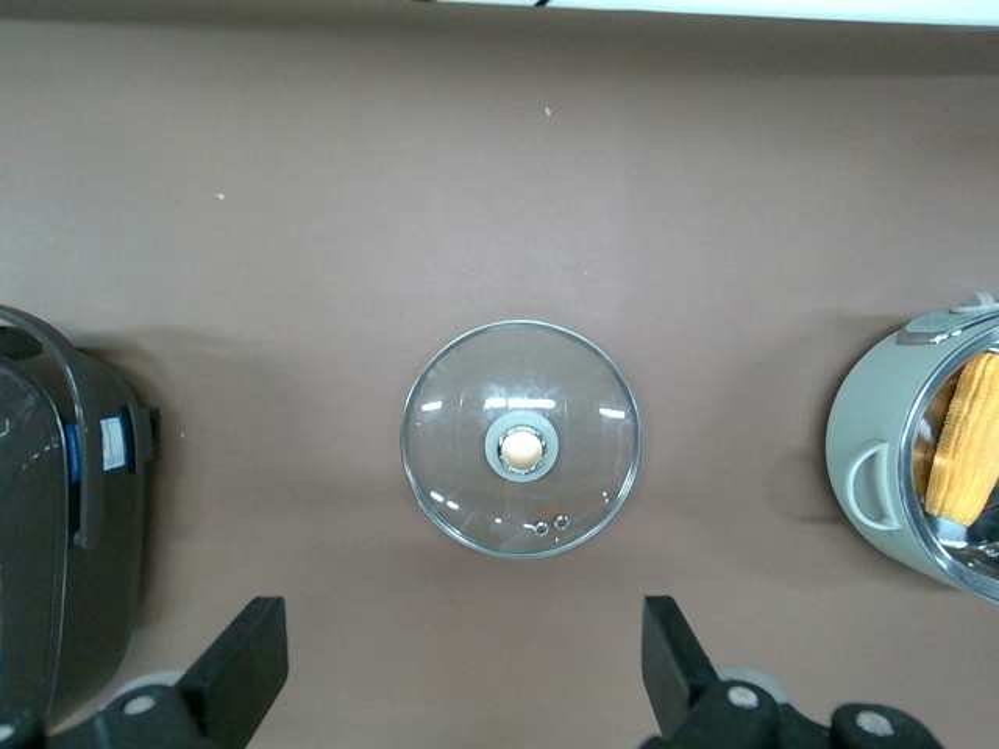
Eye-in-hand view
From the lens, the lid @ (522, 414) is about 0.589 m away.
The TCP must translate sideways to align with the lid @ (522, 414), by 0.027 m right.
